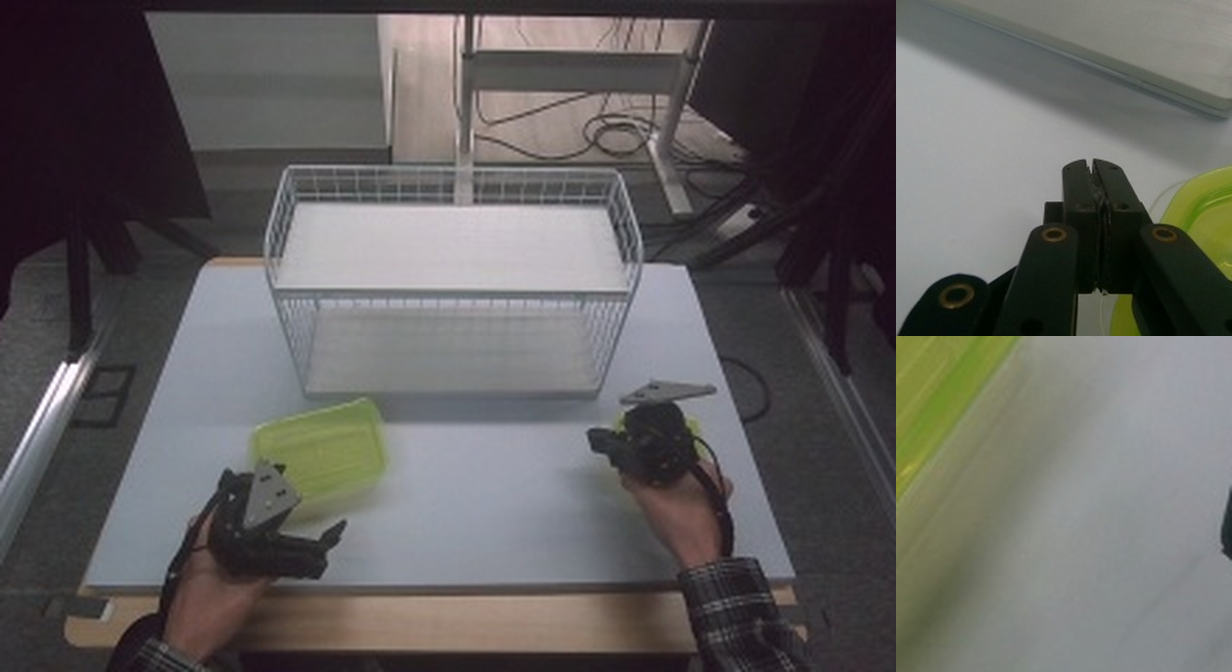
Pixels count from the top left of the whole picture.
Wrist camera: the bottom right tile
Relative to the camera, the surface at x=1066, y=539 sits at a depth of 15.5cm.
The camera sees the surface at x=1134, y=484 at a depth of 16.4cm.
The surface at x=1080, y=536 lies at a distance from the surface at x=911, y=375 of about 6.9cm.
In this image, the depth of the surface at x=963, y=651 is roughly 14.0cm.
